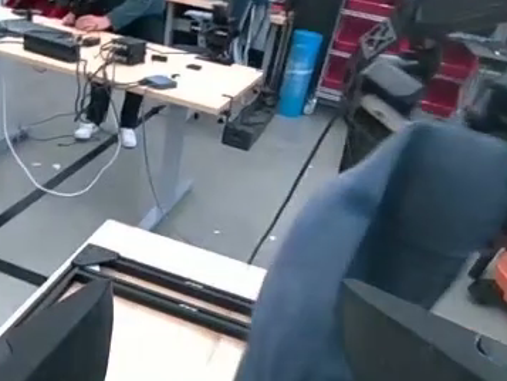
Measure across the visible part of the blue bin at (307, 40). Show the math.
True size: about 71.6 cm
Edge pixels: (289, 115), (308, 32)
Apparent size = sqrt((308 - 289)^2 + (115 - 32)^2) = 85 px
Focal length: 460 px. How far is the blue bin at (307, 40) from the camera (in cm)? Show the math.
Depth = focal length * true size / apparent size = 460 * 71.6 / 85 = 387.5 cm
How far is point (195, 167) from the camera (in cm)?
313.8
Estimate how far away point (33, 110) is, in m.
3.406
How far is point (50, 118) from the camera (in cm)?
339.0
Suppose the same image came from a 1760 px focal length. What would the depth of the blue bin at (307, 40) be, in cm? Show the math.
Depth = focal length * true size / apparent size = 1760 * 71.6 / 85 = 1482.5 cm
